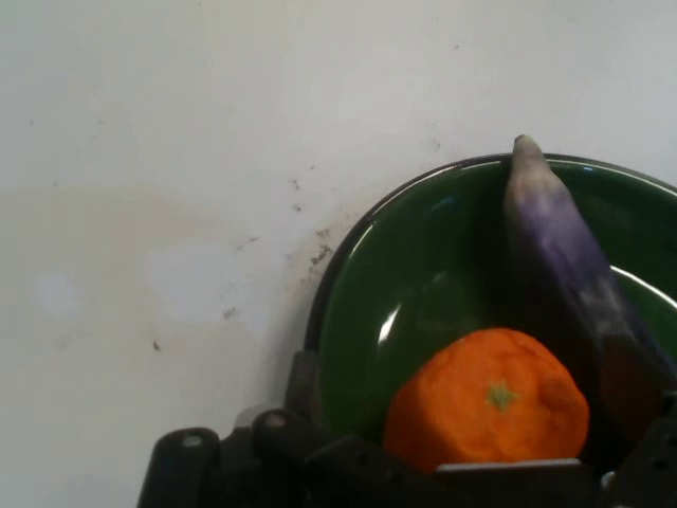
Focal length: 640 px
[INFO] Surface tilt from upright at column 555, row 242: 69 deg
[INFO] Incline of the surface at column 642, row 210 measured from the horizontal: 52 deg
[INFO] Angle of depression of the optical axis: 55 deg
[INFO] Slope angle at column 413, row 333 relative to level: 4 deg
